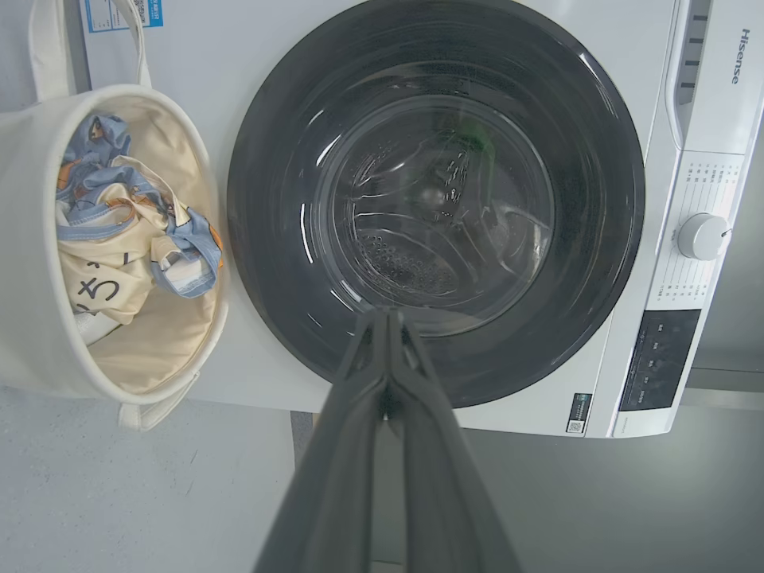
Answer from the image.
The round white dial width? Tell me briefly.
From the image, the width of the round white dial is estimated at 5.0 centimeters.
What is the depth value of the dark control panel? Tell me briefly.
Looking through the camera, the dark control panel is about 50.0 centimeters away.
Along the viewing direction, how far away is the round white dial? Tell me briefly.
The z-distance from the camera to the round white dial is 43.6 centimeters.
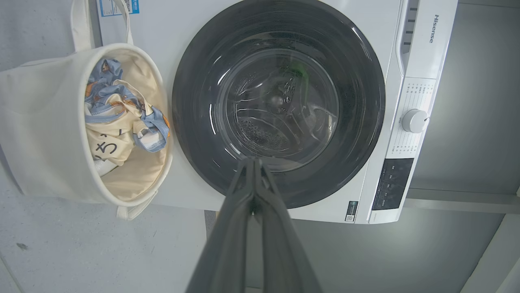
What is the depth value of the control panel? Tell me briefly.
Looking through the camera, the control panel is about 50.0 centimeters away.
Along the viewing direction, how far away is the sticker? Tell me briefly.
The z-distance from the camera to the sticker is 53.4 centimeters.
